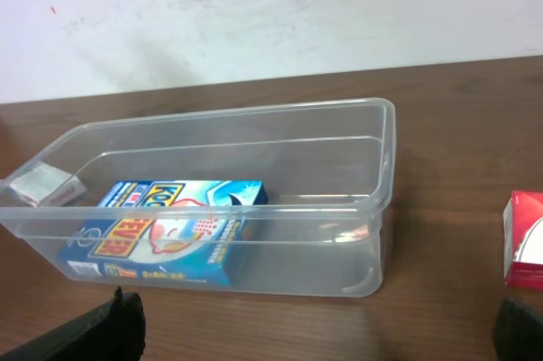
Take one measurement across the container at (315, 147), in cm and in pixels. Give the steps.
True size ~ 15.6 cm
Edge pixels: (184, 113), (184, 287)
Apparent size = 287 - 113 = 174 px
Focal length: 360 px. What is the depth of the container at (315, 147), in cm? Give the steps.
Depth = focal length * true size / apparent size = 360 * 15.6 / 174 = 32.3 cm
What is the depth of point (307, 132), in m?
0.31
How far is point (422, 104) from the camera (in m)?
0.45
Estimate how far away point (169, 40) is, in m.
0.62
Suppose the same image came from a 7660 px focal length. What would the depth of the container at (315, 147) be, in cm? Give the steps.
Depth = focal length * true size / apparent size = 7660 * 15.6 / 174 = 686.8 cm
